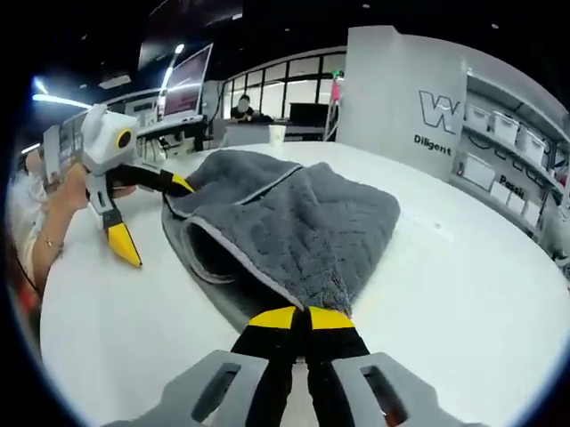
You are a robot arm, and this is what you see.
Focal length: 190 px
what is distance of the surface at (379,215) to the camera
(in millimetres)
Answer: 201 millimetres.
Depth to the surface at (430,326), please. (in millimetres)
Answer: 115 millimetres.
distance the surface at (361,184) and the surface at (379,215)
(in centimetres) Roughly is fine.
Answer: 6 centimetres.
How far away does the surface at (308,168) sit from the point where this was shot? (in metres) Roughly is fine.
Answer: 0.25 metres.
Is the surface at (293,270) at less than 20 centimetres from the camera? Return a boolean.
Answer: True
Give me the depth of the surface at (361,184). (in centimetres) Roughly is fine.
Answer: 24 centimetres.
